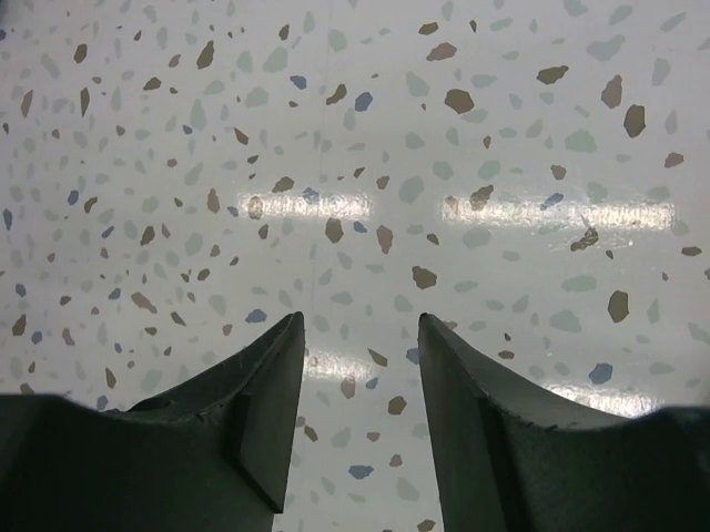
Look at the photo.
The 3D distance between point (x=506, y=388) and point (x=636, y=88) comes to 11 in.
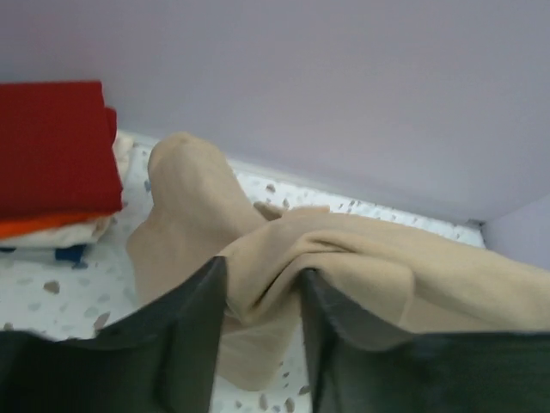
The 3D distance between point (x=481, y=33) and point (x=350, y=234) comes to 17 in.
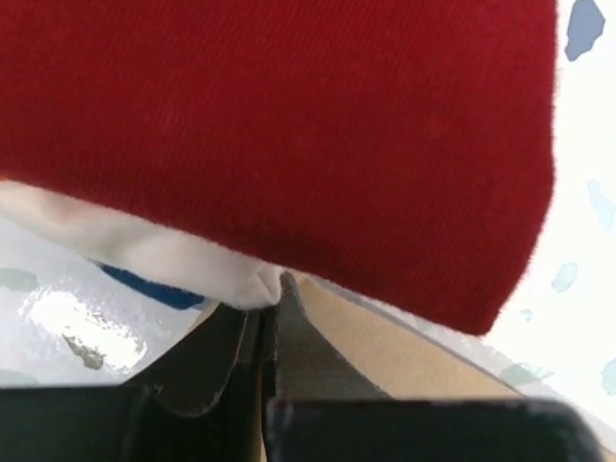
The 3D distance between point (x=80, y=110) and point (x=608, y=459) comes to 8 in.
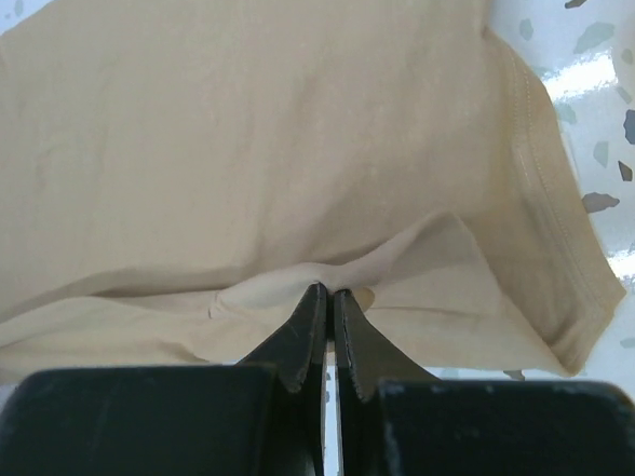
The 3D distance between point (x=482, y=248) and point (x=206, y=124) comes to 9 in.
